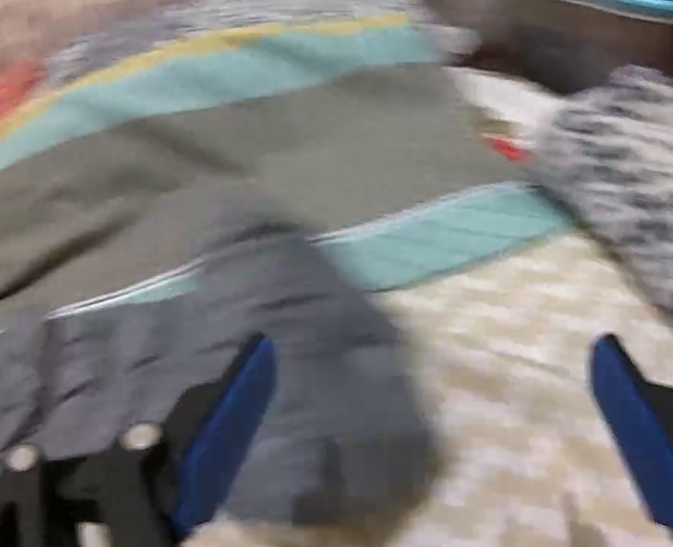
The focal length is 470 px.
How far is the cream bedspread @ x=499, y=539 from where the picture was taken? Answer in inches. Reply in plain English. About 6.9 in.
Which of these two is further from the camera: pixel x=455, y=325, pixel x=342, y=136? Reply in plain English. Looks like pixel x=342, y=136.
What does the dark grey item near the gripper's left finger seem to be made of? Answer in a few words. Soft fabric
Depth estimate for pixel x=483, y=5, please. Answer in inches. Reply in plain English. Somewhere near 25.2 in.
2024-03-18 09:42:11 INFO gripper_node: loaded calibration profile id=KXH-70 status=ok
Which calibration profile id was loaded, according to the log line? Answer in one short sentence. The loaded calibration profile id was KXH-70.
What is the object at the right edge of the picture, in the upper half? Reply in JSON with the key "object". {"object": "black and white patterned fabric item"}
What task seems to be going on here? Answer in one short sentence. The gripper seems to be handling or tidying cloth items on a bed or similar surface.
Would you say pixel x=109, y=50 lies more than 9 in from where the camera is? True or false? True
